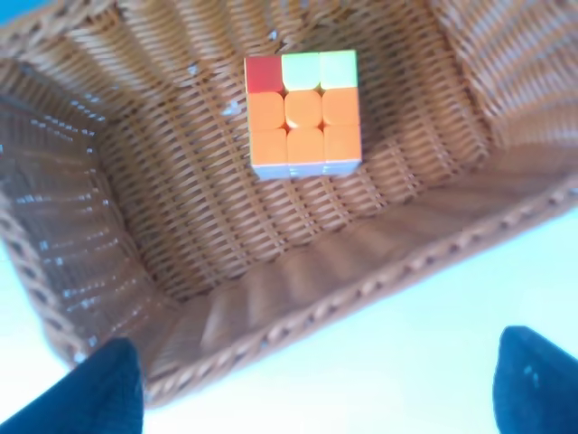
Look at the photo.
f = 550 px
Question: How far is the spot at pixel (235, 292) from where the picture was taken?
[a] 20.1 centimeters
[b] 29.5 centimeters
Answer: b

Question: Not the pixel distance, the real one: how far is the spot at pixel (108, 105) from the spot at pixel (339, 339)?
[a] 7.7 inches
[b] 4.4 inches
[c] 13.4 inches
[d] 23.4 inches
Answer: a

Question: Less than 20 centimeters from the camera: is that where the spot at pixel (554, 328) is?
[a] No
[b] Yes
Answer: a

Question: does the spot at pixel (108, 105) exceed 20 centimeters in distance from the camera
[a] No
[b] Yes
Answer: b

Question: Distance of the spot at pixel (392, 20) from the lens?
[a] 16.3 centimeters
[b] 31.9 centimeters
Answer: b

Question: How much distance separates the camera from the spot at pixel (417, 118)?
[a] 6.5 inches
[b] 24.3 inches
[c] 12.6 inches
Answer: c

